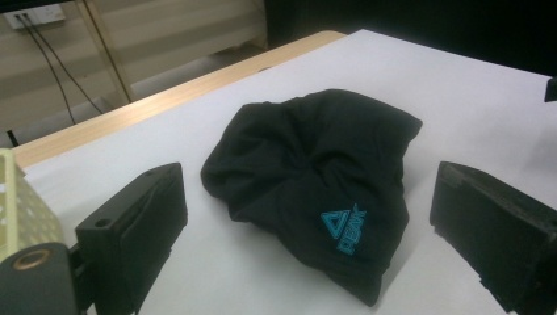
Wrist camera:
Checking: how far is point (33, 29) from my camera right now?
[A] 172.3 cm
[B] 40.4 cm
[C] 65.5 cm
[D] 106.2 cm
D

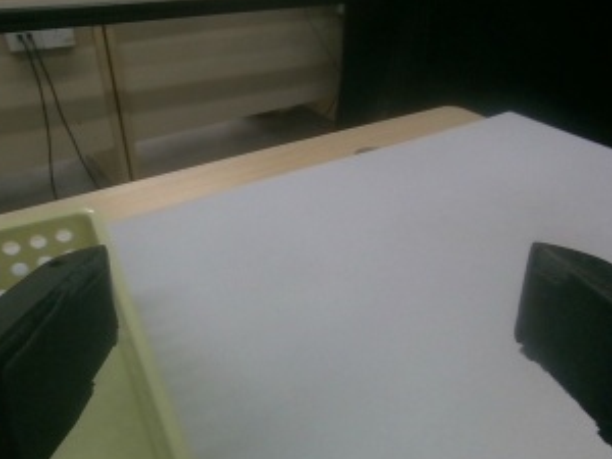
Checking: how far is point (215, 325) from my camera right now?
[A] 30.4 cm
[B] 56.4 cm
A

